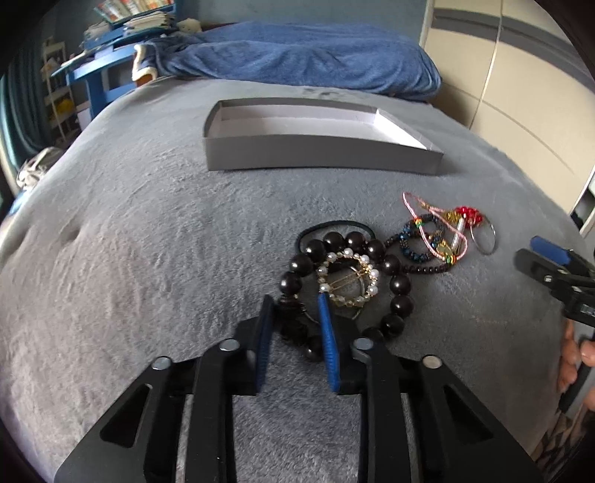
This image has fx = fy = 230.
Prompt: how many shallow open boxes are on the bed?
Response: There is one shallow open box on the bed.

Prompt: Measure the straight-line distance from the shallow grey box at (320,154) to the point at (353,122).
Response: 0.213 m

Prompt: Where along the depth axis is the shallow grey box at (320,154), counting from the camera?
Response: 0.215 m

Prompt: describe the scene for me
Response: A gripper is reaching toward a pile of beaded bracelets on a grey bed cover, with a shallow grey box behind them. Part of another gripper and someone's fingers show at the right edge. Further back there's a bunched blue blanket, a blue desk with books or papers on it, and pale cabinet doors.

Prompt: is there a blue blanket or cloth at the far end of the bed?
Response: Yes, a blue blanket is lying across the far end.

